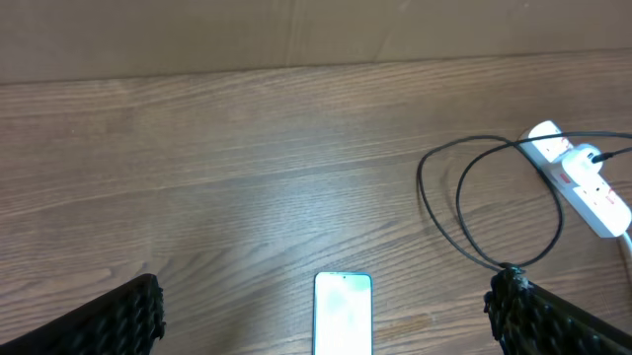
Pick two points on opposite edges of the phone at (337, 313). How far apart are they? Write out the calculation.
Physical size: about 7.5 cm
Endpoints: (314, 313), (371, 313)
Size in pixels = 371 - 314 = 57 px
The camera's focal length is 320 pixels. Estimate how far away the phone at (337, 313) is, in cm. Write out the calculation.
Depth = focal length * physical size / size in pixels = 320 * 7.5 / 57 = 42.1 cm
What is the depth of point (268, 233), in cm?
42.5
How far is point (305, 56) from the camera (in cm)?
47.4
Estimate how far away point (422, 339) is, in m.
0.425
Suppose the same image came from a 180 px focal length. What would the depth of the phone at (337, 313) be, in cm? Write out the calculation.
Depth = focal length * physical size / size in pixels = 180 * 7.5 / 57 = 23.7 cm
